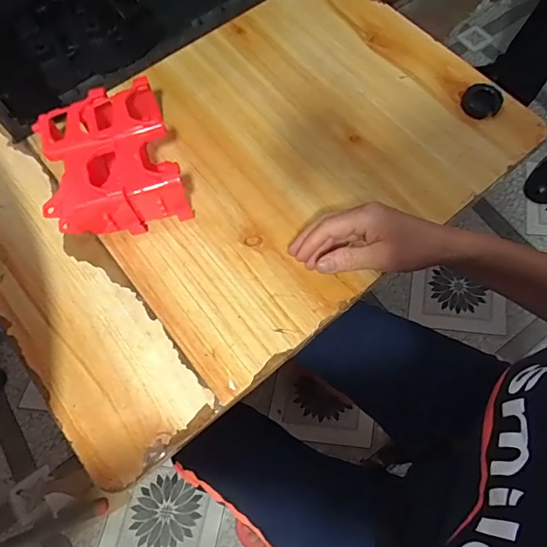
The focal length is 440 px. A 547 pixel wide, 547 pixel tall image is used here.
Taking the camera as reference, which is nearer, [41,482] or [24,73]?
[24,73]

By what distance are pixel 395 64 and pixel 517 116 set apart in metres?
0.172

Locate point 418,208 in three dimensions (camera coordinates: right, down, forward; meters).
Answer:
(0.169, -0.076, 0.513)

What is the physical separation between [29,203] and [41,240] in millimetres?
54

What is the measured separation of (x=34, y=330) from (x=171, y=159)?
24.7 cm

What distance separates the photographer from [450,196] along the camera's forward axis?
515 mm

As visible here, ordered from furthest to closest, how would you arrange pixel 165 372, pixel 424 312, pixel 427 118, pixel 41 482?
pixel 424 312 → pixel 41 482 → pixel 427 118 → pixel 165 372

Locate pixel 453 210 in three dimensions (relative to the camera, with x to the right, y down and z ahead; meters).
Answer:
(0.208, -0.073, 0.508)

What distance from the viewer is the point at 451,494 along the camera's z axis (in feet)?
1.769

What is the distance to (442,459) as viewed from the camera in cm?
55.2

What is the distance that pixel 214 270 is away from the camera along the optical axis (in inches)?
19.04

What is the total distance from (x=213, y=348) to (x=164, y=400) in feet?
0.228

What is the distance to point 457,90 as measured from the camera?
0.575 meters

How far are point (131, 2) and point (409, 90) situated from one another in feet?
1.204

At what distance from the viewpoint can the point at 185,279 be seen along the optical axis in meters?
0.480

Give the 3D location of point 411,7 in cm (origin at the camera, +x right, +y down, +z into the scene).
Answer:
(50.3, -96.9, 160.7)

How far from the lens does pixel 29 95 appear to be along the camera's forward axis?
0.535 m

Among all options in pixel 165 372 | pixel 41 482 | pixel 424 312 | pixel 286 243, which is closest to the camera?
pixel 165 372

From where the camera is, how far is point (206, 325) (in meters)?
0.461

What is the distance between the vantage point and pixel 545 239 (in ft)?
3.665

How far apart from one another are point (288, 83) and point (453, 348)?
0.404 metres

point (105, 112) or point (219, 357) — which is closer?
point (219, 357)

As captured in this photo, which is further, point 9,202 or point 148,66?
point 148,66
